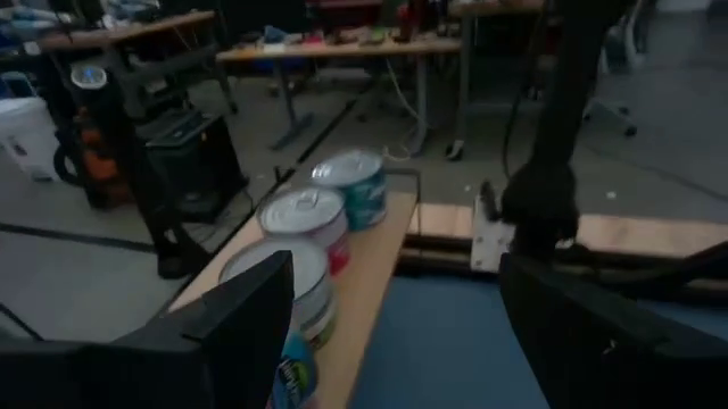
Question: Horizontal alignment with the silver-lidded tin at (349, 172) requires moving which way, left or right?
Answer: Left.

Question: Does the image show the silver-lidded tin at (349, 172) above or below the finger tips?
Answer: Above.

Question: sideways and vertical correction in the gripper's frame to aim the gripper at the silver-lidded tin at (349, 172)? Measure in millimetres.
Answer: Left by 29 millimetres, down by 43 millimetres.

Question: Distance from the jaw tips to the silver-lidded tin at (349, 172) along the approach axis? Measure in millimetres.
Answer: 288 millimetres.

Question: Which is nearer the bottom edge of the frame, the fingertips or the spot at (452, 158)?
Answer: The fingertips.

